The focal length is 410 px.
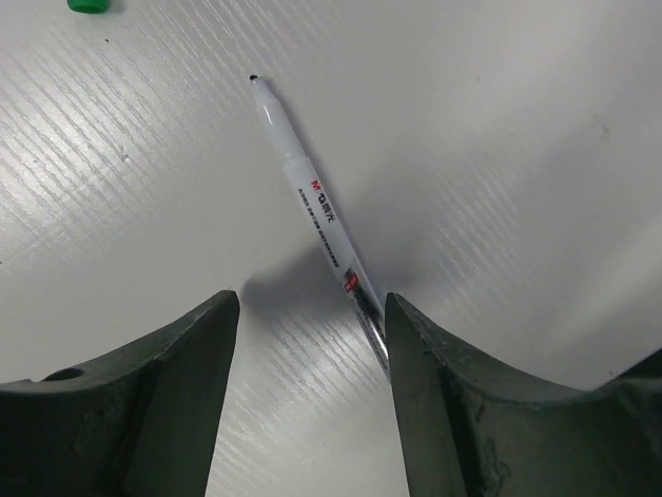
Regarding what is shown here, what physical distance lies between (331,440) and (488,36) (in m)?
0.166

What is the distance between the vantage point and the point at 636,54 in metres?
0.140

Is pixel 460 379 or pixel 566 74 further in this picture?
pixel 566 74

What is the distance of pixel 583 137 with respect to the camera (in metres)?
0.147

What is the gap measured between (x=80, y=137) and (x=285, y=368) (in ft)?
0.369

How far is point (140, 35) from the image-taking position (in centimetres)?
13.2

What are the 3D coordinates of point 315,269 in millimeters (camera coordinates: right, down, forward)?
(-6, 8, 155)

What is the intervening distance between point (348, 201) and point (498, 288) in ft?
0.225

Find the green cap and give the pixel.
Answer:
[86,2]

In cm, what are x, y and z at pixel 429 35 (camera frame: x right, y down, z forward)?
(3.2, -7.0, 13.5)

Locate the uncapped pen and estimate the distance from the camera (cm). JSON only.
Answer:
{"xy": [319, 211], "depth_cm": 14.2}

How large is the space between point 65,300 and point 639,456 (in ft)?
0.572

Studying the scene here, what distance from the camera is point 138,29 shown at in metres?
0.131

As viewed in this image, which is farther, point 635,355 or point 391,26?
point 635,355

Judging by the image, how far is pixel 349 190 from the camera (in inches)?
5.82

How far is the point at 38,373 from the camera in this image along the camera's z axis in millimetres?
162

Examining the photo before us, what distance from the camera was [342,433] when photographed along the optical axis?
17.6 centimetres

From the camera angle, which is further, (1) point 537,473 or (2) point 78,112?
(2) point 78,112

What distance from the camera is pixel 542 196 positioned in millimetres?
152
